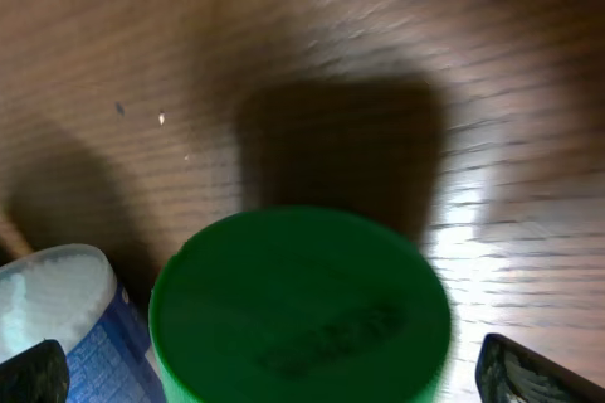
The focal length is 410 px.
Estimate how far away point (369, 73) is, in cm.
9.1
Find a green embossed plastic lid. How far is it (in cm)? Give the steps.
Position in the image: (299, 307)
Opposite edges: (151, 329), (449, 329)
Span in pixels = 449 - 151 = 298 px
True span ~ 5.9 cm
Depth = focal length * true span / span in pixels = 410 * 5.9 / 298 = 8.1 cm
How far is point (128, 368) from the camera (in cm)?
14.5
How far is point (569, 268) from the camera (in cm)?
10.3
